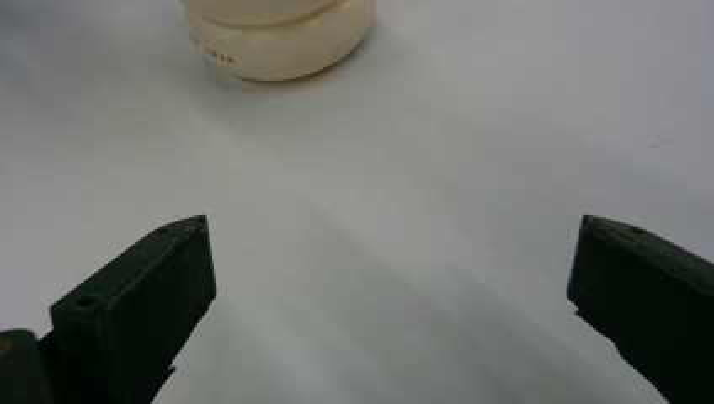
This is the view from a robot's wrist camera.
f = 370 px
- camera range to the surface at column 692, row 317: 5.9 cm.
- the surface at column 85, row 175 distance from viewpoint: 17.2 cm.
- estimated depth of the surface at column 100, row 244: 15.1 cm.
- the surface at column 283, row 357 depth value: 12.3 cm.
